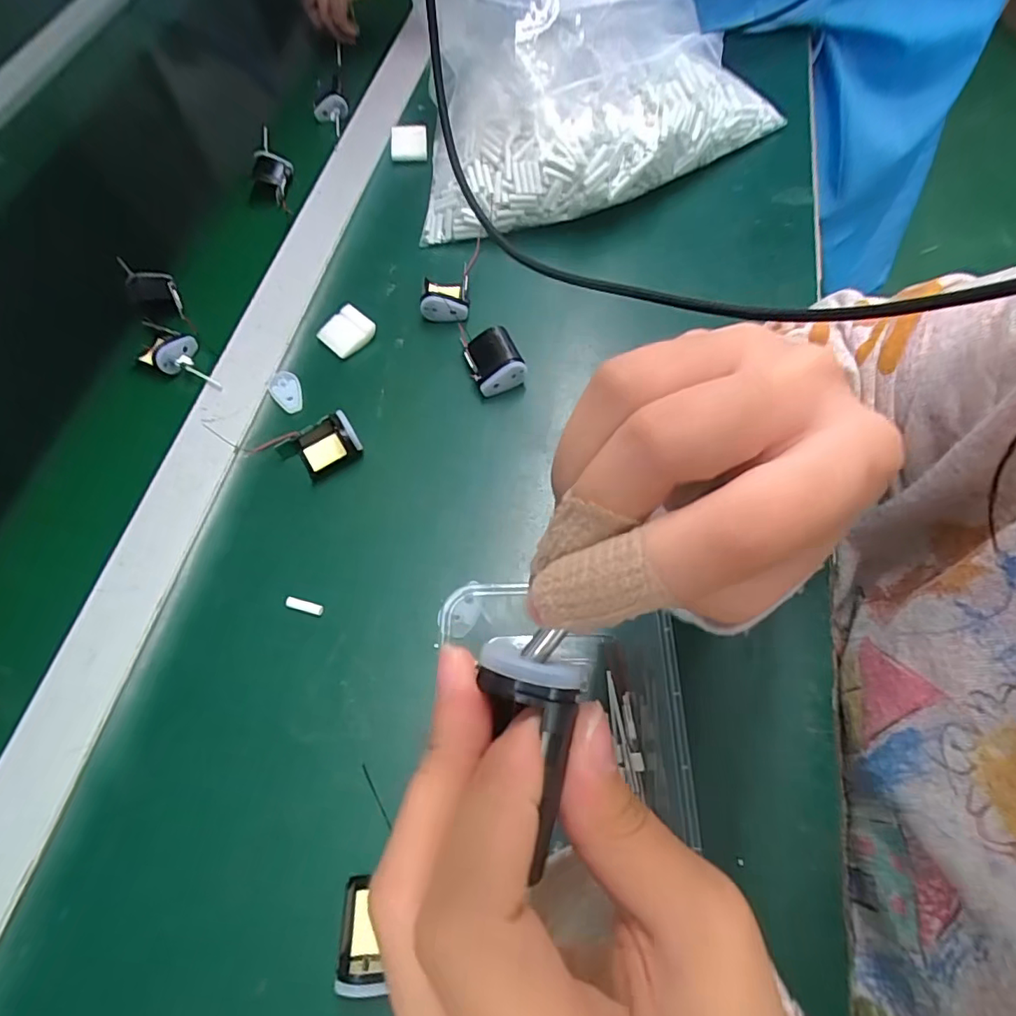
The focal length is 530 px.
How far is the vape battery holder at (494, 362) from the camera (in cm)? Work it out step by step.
Opposite edges: (481, 331), (511, 391)
Physical span ≈ 4.8 cm
Apparent span = √((511 - 481)² + (391 - 331)²) = 67 px
Depth = focal length · physical span / apparent span = 530 · 4.8 / 67 = 38.0 cm
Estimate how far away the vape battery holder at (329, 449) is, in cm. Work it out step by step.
Opposite edges: (302, 460), (355, 431)
Physical span ≈ 4.1 cm
Apparent span = √((355 - 302)² + (460 - 431)²) = 60 px
Depth = focal length · physical span / apparent span = 530 · 4.1 / 60 = 36.2 cm
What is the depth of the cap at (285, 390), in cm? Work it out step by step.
Opposite edges: (287, 370), (287, 414)
Physical span ≈ 3.2 cm
Apparent span = 414 - 370 = 44 px
Depth = focal length · physical span / apparent span = 530 · 3.2 / 44 = 38.5 cm
